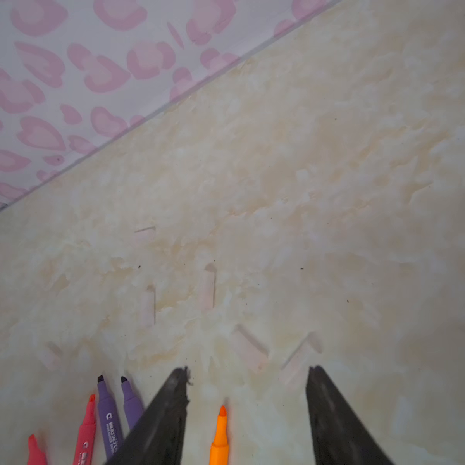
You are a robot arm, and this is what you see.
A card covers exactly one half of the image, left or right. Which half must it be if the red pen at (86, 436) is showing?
right
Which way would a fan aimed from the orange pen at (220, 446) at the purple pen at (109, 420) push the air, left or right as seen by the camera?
left
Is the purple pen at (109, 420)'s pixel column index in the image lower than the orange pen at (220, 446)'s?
yes
